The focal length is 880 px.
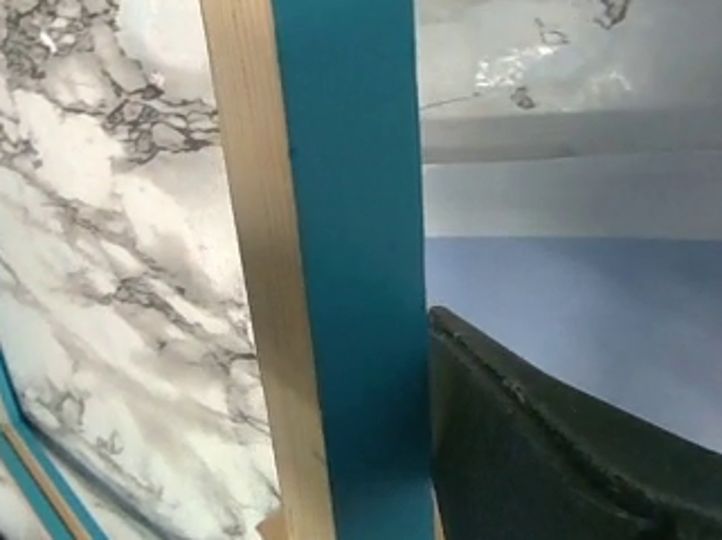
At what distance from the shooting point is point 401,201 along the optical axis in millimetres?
114

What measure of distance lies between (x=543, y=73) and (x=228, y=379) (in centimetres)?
16.6

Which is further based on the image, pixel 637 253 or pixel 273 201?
pixel 637 253

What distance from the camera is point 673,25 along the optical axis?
5.54 inches

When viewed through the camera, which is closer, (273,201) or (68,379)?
(273,201)

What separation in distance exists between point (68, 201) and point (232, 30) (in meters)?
0.225

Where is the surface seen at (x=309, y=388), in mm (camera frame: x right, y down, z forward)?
(-7, 16, 121)

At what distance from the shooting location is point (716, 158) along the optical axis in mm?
145

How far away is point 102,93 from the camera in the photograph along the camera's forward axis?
258 millimetres

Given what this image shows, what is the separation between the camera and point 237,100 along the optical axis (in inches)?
4.22

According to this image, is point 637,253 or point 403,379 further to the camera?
point 637,253

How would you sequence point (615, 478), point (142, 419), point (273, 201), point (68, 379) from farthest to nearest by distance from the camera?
point (68, 379) > point (142, 419) > point (273, 201) > point (615, 478)

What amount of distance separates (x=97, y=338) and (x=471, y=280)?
203mm

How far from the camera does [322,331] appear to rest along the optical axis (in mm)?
116

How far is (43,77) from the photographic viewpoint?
277 mm

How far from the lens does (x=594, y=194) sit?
16.2 centimetres

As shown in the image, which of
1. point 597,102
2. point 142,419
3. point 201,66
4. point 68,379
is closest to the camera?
point 597,102

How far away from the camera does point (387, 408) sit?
0.418ft

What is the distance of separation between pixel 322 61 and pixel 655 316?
0.091 m

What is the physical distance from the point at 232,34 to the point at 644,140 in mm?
80

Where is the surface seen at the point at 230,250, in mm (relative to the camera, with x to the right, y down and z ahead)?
(-38, -6, 253)

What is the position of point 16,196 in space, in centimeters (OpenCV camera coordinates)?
(-13.8, -2.9, 33.8)

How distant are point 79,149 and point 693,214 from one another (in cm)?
20.1
